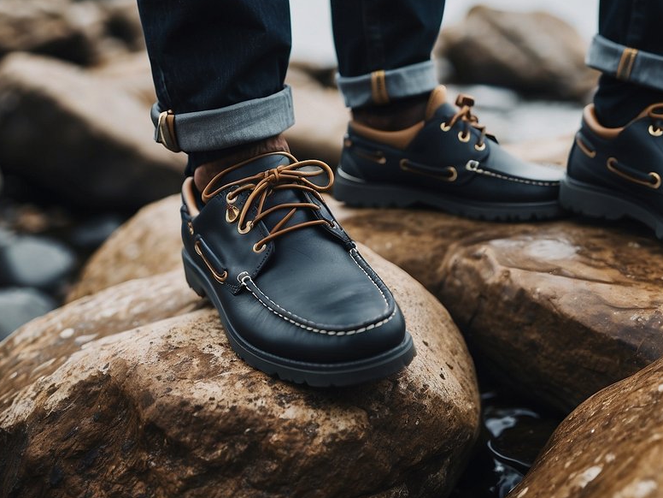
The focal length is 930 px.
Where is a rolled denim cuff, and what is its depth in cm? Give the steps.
Location: (225, 123)
Endpoints: (154, 134), (293, 113)
Span in the image = √((293 − 154)² + (134 − 113)²) = 141 px
Real span ≈ 12.4 cm
Distance = focal length × real span / span in the image = 930 × 12.4 / 141 = 81.8 cm
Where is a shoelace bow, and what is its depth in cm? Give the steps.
Location: (266, 189)
Endpoints: (205, 201), (332, 182)
Span in the image = √((332 − 205)² + (201 − 182)²) = 128 px
Real span ≈ 11.5 cm
Distance = focal length × real span / span in the image = 930 × 11.5 / 128 = 83.6 cm
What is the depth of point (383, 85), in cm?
101.9
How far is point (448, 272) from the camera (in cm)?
101.3
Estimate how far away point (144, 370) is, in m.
0.778
